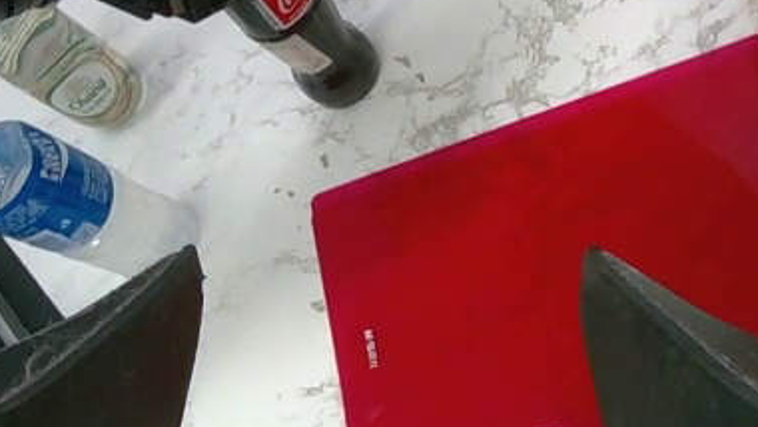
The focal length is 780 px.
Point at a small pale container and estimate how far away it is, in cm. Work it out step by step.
Pixel: (64, 62)
Edge pixels: (40, 101), (88, 30)
Span in pixels = √((88 - 40)² + (101 - 30)²) = 86 px
Physical span ≈ 6.3 cm
Depth = focal length × physical span / span in pixels = 780 × 6.3 / 86 = 57.1 cm
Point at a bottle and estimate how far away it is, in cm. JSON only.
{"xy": [308, 26], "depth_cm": 48.7}
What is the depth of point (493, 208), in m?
0.50
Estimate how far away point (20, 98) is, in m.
0.70
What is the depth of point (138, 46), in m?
0.67
